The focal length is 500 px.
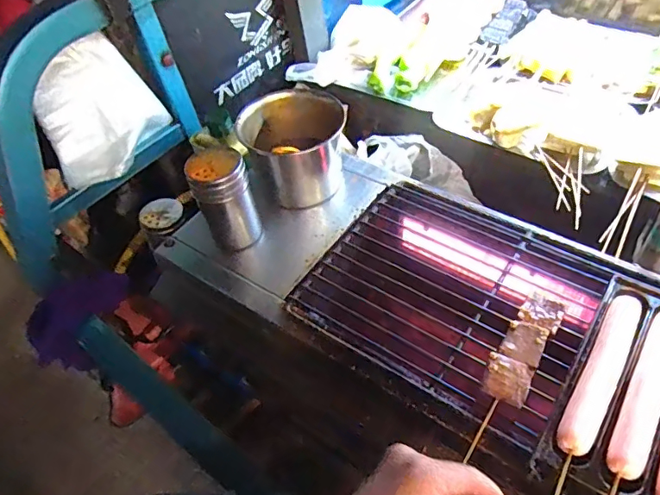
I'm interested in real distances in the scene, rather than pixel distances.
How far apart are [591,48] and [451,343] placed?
609mm

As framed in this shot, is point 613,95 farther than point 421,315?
Yes

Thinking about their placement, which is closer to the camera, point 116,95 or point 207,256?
point 207,256

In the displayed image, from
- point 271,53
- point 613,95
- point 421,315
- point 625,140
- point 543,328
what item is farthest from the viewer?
point 271,53

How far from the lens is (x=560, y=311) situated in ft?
1.620

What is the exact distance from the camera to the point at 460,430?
17.68 inches

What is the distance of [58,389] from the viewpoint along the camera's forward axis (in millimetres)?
1815

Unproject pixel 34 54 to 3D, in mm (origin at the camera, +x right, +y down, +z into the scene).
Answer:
(-324, -212, 561)

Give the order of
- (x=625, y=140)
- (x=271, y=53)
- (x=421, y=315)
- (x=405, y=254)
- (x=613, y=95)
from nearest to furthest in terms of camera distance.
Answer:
1. (x=421, y=315)
2. (x=405, y=254)
3. (x=625, y=140)
4. (x=613, y=95)
5. (x=271, y=53)

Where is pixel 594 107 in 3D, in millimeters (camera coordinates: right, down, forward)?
(392, -208, 727)

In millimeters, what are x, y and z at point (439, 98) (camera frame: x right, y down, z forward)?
(175, -236, 788)

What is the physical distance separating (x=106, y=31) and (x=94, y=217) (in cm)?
68.4

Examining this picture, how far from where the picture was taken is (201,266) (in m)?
0.662

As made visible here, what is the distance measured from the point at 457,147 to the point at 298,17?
1.082 ft

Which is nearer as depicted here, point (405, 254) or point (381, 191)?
point (405, 254)

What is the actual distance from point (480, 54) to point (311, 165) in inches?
16.26

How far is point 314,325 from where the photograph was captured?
1.756 ft

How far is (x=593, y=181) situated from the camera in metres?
0.667

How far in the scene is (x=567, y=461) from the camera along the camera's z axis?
39.2 cm

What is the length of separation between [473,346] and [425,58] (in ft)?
1.801

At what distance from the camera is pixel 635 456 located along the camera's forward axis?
1.268 feet

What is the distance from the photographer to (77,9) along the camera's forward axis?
1.875ft
